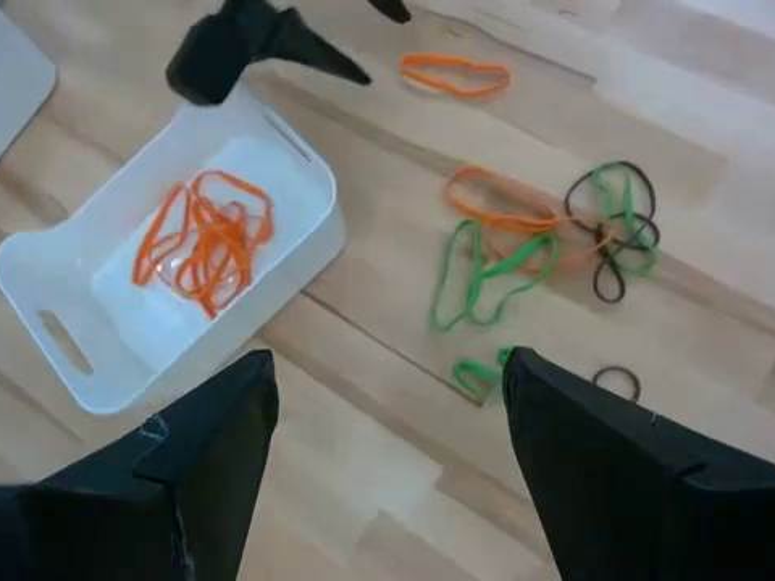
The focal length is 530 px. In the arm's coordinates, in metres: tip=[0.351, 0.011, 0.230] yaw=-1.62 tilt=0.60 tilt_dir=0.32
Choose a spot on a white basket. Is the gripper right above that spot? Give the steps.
White basket: at (152, 346)
Spot straight below the gripper: (457, 388)
Gap right in the picture ≈ -0.213 m
Gap up in the picture ≈ 0.030 m
Picture right, in the arm's axes = (cos(yaw), sin(yaw)) = (cos(-1.62), sin(-1.62)) = (-0.049, -0.999)
Picture up, in the arm's axes = (-sin(yaw), cos(yaw)) = (0.999, -0.049)
Move = gap right × picture right + gap up × picture up = -0.213 × (-0.049, -0.999) + 0.030 × (0.999, -0.049) = (0.040, 0.211) m
Target = tip + move = (0.351, 0.011) + (0.040, 0.211) = (0.391, 0.222) m
Length of the move = √(0.040² + 0.211²) = 0.215 m
Lined up (within 0.02 m)? 0.215 ≥ 0.02, so no
